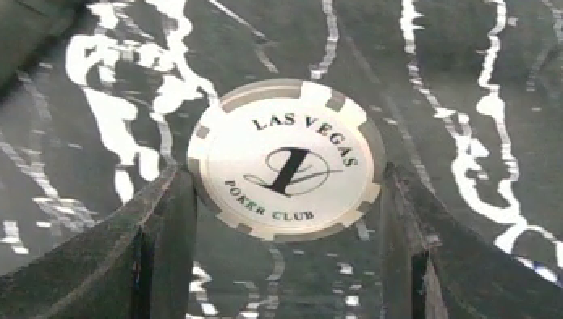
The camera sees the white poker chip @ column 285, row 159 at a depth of 14.5 centimetres.
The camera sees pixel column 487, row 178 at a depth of 22.7 centimetres.
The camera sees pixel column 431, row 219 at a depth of 12.2 centimetres.
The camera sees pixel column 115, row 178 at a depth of 28.4 centimetres.
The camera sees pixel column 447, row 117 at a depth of 22.4 centimetres.
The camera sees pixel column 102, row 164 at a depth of 28.3 centimetres.
